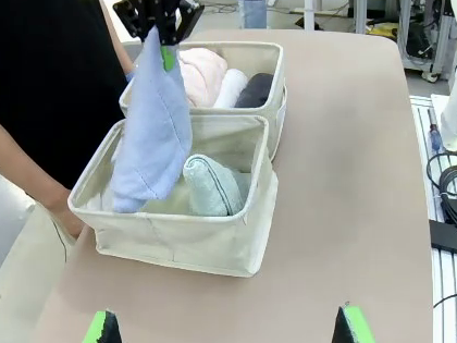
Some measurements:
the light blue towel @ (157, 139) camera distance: 50.6 centimeters.
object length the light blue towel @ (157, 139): 22.0 centimeters.
